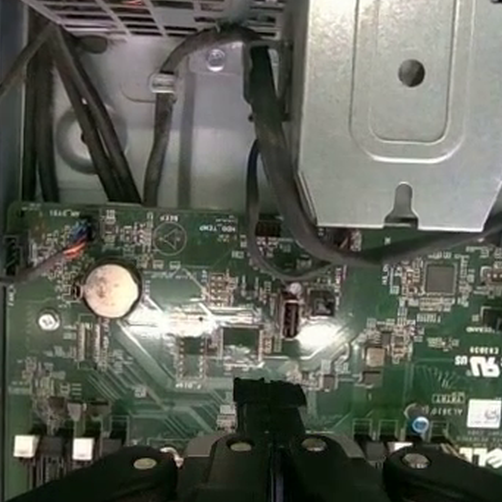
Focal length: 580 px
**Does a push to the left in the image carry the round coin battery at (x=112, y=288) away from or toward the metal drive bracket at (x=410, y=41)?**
away from

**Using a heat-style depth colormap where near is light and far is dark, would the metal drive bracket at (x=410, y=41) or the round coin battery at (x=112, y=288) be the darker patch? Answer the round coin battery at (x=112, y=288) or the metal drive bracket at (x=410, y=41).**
the round coin battery

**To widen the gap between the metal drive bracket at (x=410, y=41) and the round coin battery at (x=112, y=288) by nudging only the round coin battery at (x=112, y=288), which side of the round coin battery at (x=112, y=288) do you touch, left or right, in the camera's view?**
right

